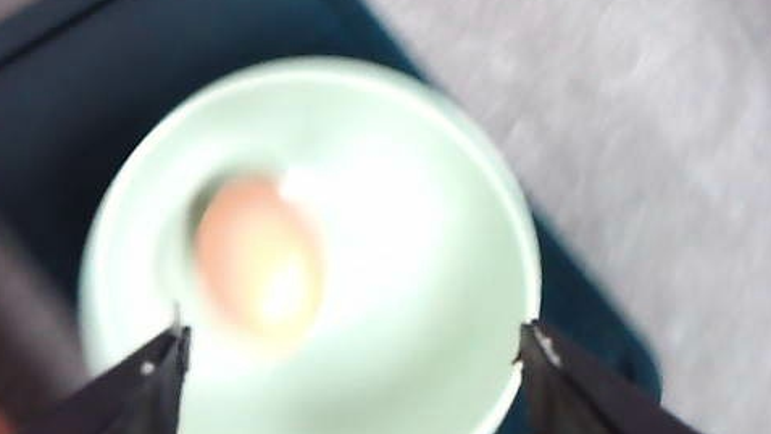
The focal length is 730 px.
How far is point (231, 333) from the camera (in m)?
0.261
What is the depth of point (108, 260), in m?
0.215
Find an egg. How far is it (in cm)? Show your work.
Location: (255, 242)
Edges: (208, 205), (312, 320)
Apparent span = √((312 - 208)² + (320 - 205)²) = 155 px
Actual span ≈ 5.7 cm
Depth = focal length · actual span / apparent span = 730 · 5.7 / 155 = 26.8 cm
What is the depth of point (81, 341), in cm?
25.4
